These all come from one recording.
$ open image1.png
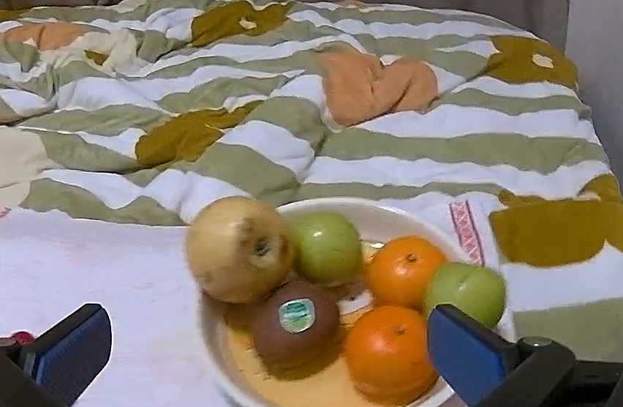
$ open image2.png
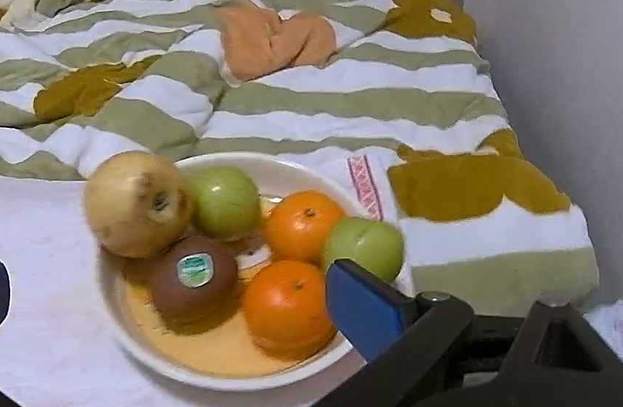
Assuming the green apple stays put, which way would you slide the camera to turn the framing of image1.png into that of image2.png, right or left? right
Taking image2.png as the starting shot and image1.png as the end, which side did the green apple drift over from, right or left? left
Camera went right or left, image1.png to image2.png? right
